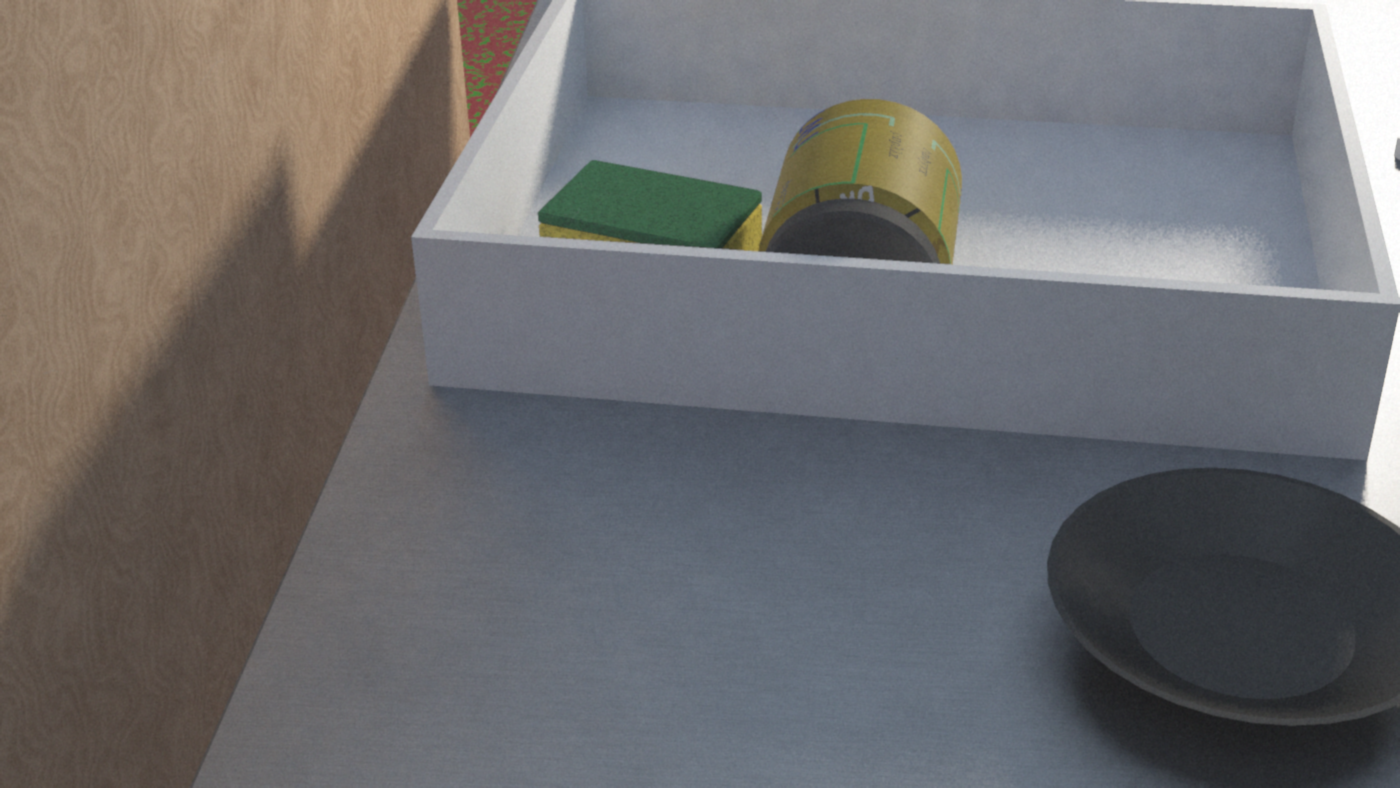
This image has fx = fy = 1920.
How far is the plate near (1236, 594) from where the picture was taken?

713 mm.

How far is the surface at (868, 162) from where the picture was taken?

826 mm.

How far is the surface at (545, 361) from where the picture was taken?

830 mm.

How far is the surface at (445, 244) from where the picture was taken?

805 mm.

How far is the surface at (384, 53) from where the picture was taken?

1200 mm.

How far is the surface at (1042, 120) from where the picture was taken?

1045 mm.

